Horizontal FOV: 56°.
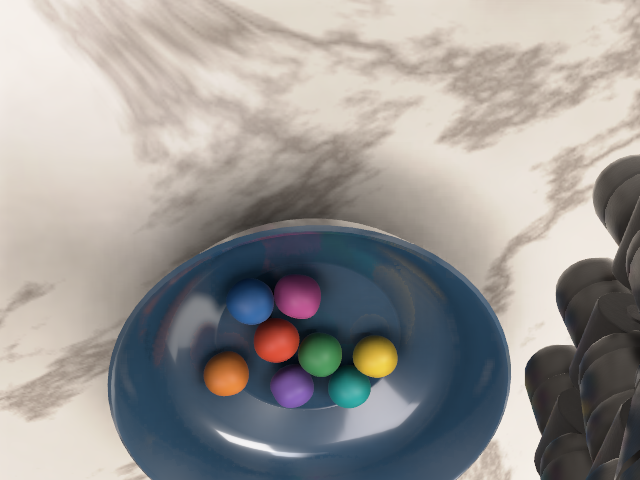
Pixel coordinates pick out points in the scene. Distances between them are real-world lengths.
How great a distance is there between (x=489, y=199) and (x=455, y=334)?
0.235ft

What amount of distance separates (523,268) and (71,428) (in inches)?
10.94

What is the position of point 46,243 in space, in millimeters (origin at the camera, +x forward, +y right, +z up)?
(298, -137, -2)

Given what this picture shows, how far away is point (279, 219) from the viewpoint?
0.298m

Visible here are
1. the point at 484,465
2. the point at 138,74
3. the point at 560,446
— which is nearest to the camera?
the point at 560,446

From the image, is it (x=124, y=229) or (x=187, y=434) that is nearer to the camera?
(x=124, y=229)

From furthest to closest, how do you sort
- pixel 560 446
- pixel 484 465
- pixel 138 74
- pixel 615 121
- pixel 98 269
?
pixel 484 465
pixel 98 269
pixel 615 121
pixel 138 74
pixel 560 446

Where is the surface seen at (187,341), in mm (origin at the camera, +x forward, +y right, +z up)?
(313, -70, -53)

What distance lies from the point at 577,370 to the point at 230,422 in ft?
0.778

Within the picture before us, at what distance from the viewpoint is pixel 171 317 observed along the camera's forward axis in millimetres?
298

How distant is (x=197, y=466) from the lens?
0.322 m

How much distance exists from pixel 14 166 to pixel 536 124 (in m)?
0.246

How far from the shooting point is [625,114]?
0.282 metres

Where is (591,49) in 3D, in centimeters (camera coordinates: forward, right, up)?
(26.7, 12.2, 8.5)

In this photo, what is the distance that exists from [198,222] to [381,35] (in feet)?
0.408

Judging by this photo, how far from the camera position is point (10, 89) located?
26.1cm

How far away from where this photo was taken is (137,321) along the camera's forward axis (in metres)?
0.259

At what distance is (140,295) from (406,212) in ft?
0.478

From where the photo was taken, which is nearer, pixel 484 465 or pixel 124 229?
pixel 124 229

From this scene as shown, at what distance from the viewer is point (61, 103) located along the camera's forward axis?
0.265 m

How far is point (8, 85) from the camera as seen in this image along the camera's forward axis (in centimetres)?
26.0

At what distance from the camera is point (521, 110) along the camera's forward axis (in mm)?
278

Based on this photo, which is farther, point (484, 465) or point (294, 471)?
point (484, 465)
